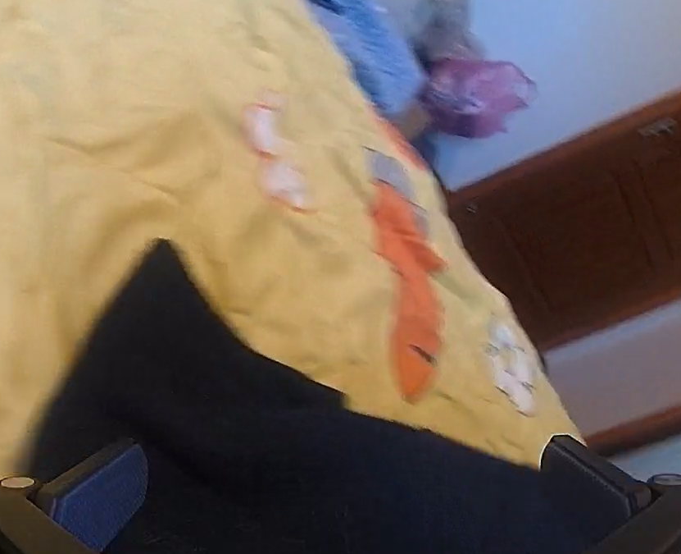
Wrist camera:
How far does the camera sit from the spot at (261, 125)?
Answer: 31.2 cm
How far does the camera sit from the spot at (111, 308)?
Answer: 19.7 cm
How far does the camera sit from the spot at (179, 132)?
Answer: 26.2 cm
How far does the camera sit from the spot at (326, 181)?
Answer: 36.6 cm
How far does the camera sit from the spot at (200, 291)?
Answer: 22.8 cm
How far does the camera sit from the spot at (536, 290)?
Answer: 253.2 cm
